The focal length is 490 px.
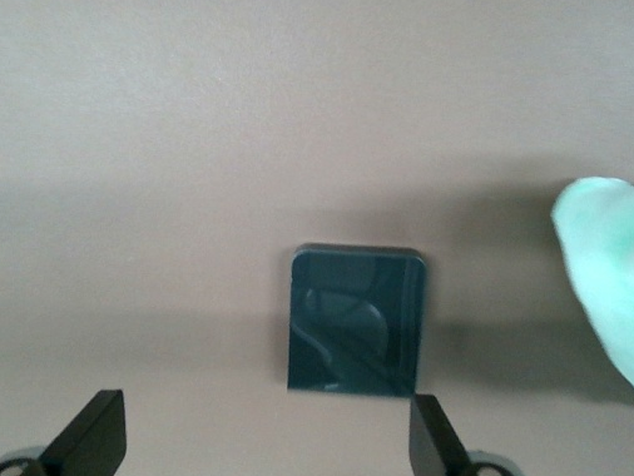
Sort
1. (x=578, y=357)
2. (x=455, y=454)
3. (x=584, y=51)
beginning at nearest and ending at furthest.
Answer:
(x=455, y=454) < (x=584, y=51) < (x=578, y=357)

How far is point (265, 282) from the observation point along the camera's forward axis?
0.906 ft

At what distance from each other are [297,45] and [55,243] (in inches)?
7.04

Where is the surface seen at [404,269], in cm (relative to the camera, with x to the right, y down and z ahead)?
(4.6, 1.7, 26.0)

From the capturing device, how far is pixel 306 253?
0.261 meters

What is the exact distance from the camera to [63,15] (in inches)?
9.88

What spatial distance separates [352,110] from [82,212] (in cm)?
16.3

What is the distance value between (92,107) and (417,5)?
0.592 ft

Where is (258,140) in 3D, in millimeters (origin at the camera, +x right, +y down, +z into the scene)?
(-31, -52, 259)

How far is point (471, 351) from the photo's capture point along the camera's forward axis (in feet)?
0.907

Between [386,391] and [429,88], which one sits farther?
[386,391]

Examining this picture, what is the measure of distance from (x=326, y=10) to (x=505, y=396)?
0.233 meters

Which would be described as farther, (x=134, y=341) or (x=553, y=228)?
(x=134, y=341)

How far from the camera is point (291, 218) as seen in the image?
0.267 m

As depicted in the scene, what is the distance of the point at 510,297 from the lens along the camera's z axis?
268 millimetres

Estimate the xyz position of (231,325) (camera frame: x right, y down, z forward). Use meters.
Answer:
(-0.050, 0.051, 0.283)

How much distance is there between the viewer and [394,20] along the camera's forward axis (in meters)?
0.242

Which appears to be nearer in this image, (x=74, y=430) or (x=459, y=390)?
(x=74, y=430)

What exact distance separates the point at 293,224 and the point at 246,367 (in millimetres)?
91

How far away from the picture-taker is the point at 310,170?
0.261 metres

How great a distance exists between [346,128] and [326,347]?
0.396ft

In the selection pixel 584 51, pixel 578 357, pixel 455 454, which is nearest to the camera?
pixel 455 454

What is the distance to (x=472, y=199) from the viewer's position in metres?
0.258
